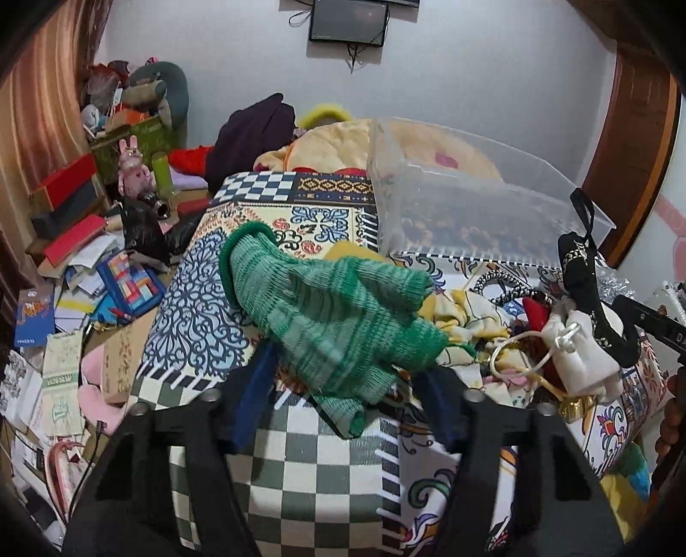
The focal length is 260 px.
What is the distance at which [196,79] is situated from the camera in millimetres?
1062

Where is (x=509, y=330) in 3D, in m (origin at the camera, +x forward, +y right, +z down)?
(0.132, 0.099, 0.032)

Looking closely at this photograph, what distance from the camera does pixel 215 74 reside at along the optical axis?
1.069 meters

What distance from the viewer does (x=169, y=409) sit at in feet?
0.210

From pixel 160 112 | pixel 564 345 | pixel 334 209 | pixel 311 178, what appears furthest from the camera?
pixel 160 112

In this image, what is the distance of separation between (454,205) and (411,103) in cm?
151.7

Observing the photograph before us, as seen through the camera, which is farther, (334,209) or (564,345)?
(334,209)

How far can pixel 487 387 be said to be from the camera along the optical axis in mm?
108

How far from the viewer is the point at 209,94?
3.795 feet

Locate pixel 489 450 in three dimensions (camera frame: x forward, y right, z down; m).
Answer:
(0.049, 0.038, 0.045)

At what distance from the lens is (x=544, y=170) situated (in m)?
0.264

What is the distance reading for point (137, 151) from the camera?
2.080 feet

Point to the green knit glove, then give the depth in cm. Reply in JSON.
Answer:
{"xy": [339, 317], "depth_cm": 10.2}

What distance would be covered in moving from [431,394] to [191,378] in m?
0.120

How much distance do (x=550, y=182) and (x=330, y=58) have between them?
1402 millimetres

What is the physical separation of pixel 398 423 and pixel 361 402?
25 millimetres

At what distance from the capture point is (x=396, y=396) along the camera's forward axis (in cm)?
12.4

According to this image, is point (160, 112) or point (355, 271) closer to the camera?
point (355, 271)
